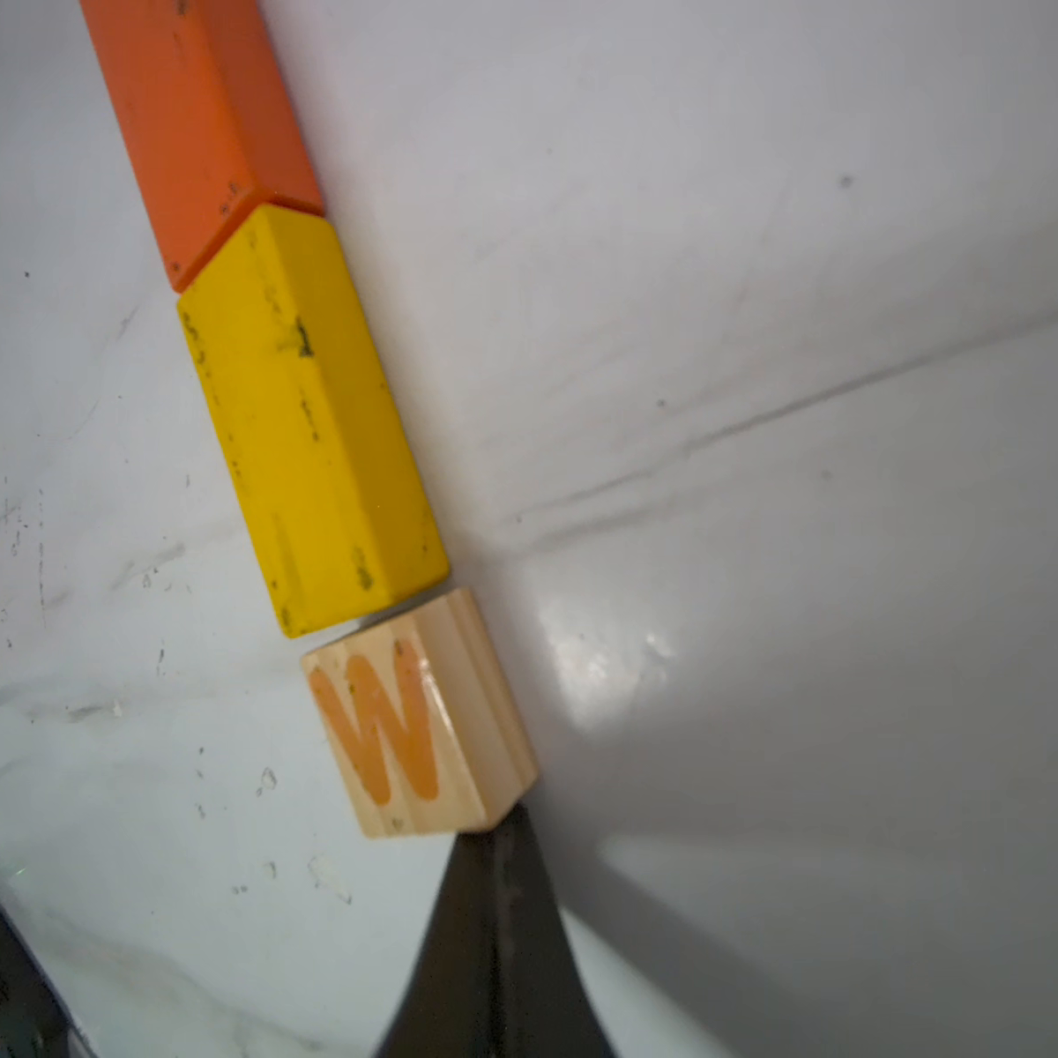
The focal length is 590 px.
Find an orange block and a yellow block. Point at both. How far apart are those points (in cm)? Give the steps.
Orange block: at (196, 85), depth ≈ 8.5 cm
Yellow block: at (337, 512), depth ≈ 8.3 cm
Difference across the image ≈ 6.1 cm
Depth difference = 8.5 - 8.3 = 0.2 cm
Straight-line distance = sqrt(difference across the image^2 + depth difference^2) = sqrt(6.1^2 + 0.2^2) = 6.1 cm
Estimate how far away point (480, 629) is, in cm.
8.8
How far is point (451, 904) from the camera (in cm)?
7.4
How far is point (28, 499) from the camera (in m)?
0.190
